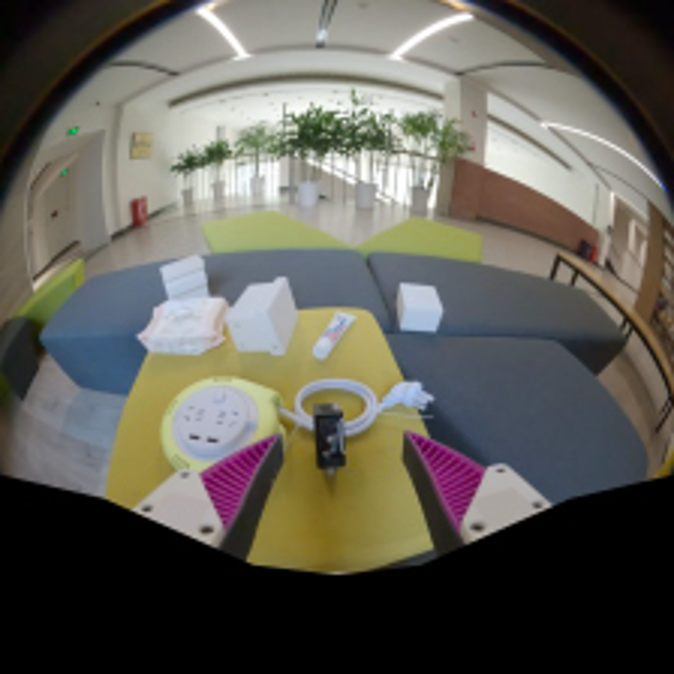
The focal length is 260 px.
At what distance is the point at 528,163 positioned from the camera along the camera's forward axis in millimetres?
4150

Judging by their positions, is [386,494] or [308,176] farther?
[308,176]

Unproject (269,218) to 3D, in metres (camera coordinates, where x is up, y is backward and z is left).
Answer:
(0.641, -1.295, 0.370)

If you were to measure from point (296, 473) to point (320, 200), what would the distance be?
15.805 ft

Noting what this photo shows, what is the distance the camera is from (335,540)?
0.628 feet

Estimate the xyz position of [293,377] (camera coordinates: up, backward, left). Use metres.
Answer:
(-0.057, -0.355, 0.060)

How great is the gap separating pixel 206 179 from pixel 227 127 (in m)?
1.513

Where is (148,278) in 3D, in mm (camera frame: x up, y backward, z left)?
(202, -722, 655)

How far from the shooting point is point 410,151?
11.185 ft

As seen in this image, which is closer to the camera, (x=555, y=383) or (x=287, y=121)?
(x=555, y=383)

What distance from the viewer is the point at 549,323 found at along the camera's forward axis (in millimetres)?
593

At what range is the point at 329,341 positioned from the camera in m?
0.384

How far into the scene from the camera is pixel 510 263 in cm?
237.8

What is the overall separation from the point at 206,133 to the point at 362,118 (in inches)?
174.99

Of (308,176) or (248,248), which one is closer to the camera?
(248,248)

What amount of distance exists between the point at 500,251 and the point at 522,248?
2.919ft

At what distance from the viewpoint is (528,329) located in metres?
0.561

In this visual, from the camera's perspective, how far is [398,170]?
4.094 meters

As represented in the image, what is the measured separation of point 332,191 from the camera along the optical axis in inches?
171.19

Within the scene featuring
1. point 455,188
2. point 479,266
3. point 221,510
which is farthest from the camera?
point 455,188

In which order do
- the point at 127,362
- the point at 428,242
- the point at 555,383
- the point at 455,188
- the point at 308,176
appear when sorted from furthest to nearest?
the point at 308,176
the point at 455,188
the point at 428,242
the point at 127,362
the point at 555,383

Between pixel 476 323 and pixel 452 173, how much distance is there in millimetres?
4368

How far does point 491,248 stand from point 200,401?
11.294ft
